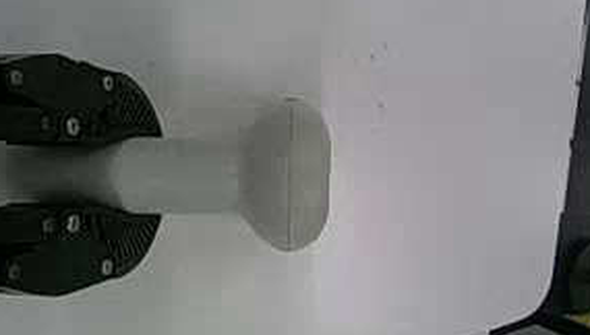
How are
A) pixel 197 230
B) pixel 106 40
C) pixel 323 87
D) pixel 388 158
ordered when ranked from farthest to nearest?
1. pixel 388 158
2. pixel 323 87
3. pixel 197 230
4. pixel 106 40

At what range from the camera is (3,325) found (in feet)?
0.631

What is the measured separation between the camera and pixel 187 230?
22.5cm

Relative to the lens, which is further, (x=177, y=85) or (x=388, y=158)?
(x=388, y=158)

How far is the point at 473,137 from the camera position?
12.39 inches

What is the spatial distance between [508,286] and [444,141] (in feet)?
0.478

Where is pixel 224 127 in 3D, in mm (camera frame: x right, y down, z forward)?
(-36, -20, 228)

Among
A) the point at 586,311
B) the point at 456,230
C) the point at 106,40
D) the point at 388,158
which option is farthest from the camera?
the point at 586,311

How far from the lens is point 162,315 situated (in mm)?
225

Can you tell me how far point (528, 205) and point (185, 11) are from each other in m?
0.298

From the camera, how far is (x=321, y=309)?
0.892ft

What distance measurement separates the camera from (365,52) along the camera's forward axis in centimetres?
26.2

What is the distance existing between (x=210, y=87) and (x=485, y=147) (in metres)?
0.207

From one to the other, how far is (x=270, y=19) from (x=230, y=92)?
0.043 m

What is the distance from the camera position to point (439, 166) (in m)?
0.303

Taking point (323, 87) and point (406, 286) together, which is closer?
point (323, 87)

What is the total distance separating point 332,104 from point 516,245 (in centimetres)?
21.1

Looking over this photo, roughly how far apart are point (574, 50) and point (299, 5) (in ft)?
0.834

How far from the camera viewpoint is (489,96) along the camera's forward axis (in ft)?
1.039

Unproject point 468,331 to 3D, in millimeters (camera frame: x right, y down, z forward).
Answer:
(134, 127, 342)

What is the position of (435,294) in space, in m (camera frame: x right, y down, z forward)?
(0.100, 0.091, 0.318)

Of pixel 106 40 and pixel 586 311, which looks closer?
pixel 106 40

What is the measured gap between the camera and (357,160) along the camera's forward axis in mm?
269
